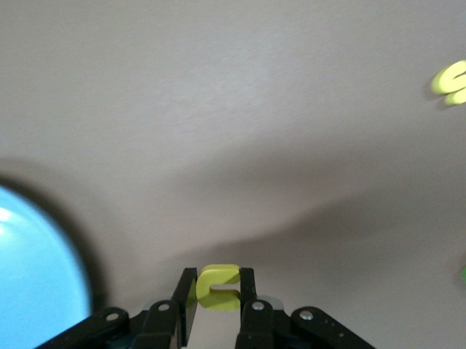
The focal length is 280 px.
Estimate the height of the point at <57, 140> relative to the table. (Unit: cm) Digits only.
0.0
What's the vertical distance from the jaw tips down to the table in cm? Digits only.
5.0
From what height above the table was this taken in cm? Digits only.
20.0
